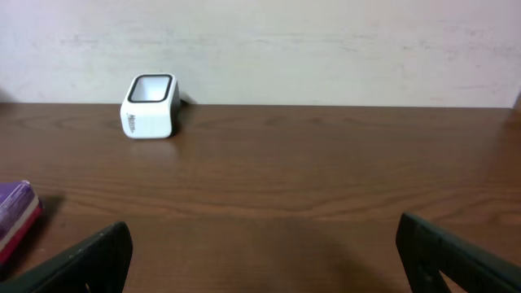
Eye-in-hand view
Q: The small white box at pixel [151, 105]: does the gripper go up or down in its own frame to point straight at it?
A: down
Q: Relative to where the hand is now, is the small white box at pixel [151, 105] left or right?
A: left
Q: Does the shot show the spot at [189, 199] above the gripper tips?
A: yes
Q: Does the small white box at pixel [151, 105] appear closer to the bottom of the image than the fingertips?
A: no
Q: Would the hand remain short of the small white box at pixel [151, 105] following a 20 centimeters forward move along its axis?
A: yes
